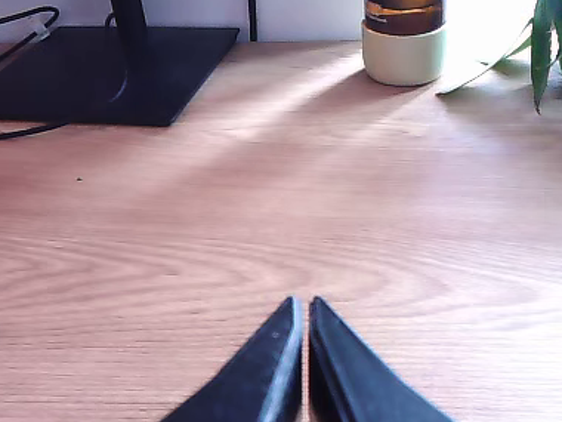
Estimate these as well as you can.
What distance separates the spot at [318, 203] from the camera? 0.374 m
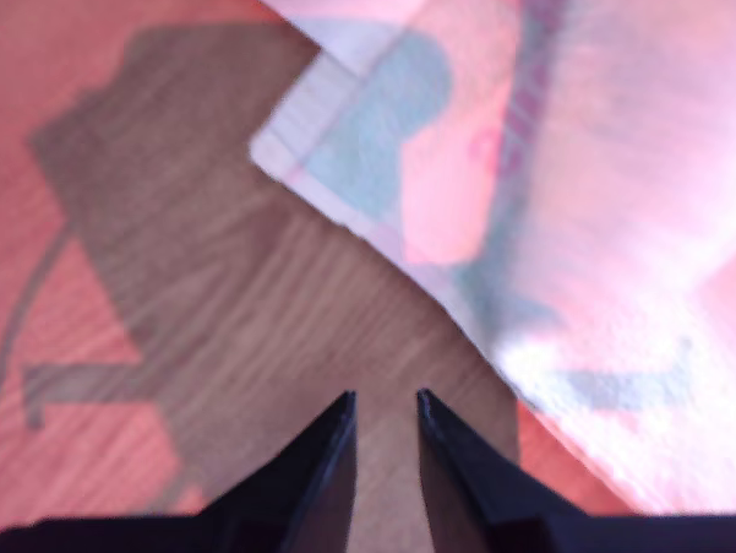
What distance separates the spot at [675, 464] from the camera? 0.149 m
